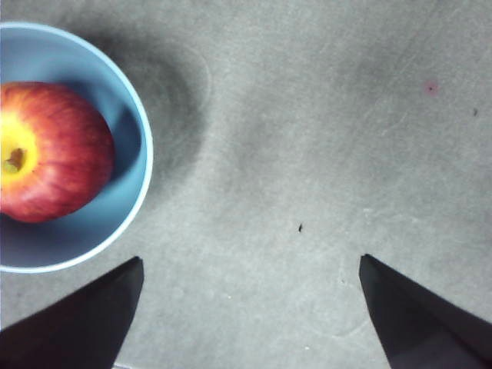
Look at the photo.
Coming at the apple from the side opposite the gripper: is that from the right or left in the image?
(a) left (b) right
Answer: a
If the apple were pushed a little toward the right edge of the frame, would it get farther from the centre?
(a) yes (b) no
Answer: b
